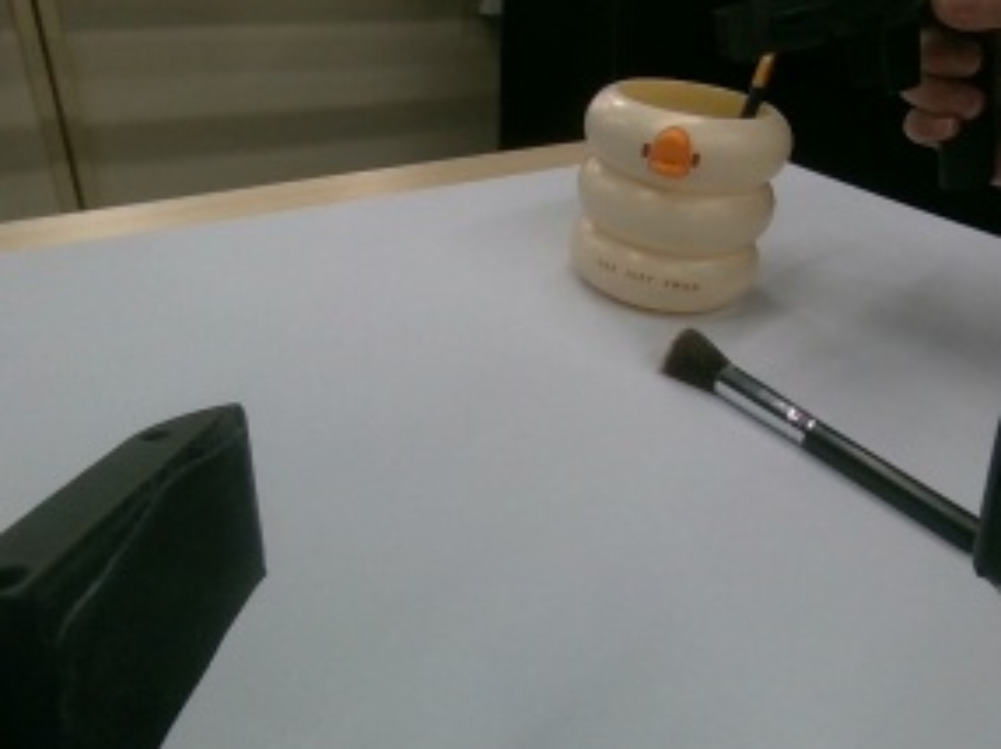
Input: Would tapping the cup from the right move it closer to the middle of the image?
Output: Yes.
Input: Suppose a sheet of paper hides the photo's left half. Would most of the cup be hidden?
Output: No.
